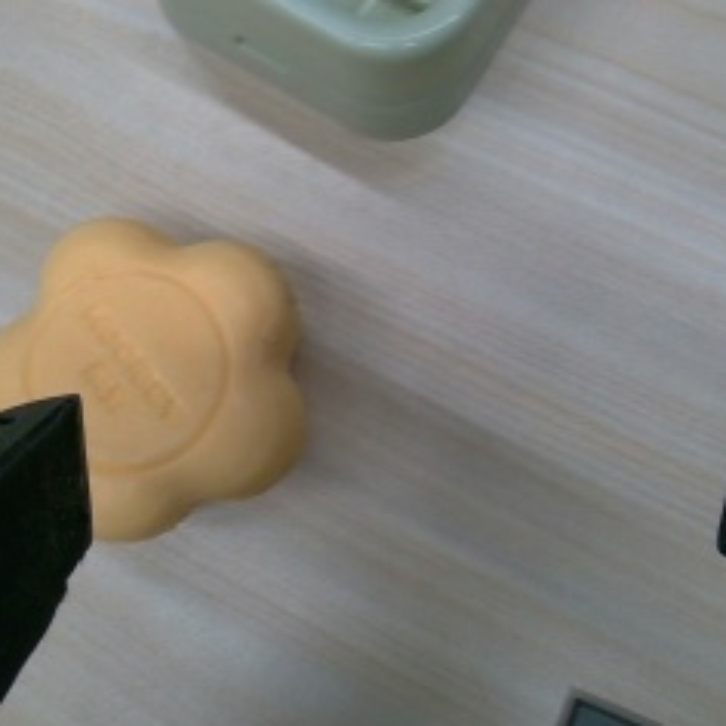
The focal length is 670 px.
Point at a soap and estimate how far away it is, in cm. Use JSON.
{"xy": [149, 398], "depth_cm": 12.1}
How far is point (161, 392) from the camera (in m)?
0.121
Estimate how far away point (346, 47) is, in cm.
13.0
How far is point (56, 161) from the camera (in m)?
0.165
